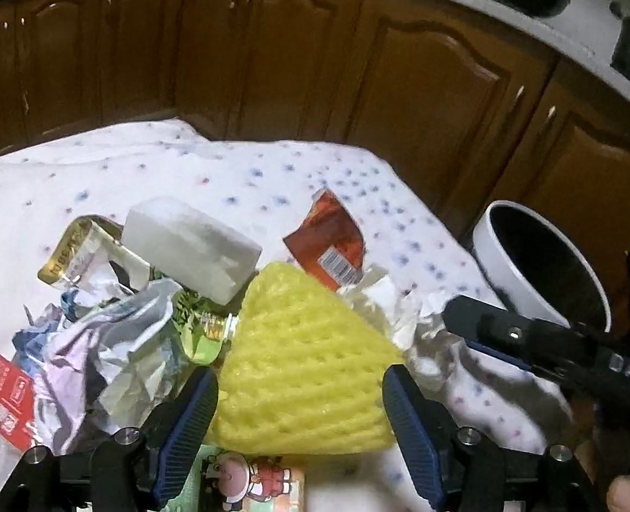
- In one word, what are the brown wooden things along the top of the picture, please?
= Cabinets
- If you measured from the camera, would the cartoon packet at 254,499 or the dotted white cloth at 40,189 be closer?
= cartoon packet
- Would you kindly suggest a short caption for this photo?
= Gripper reaching into mixed household litter
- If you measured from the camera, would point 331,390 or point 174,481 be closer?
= point 174,481
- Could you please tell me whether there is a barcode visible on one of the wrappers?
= Yes, a barcode is visible on one of the wrappers.
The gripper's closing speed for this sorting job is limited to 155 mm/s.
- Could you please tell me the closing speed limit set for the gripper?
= The gripper's closing speed is limited to 155 mm/s.
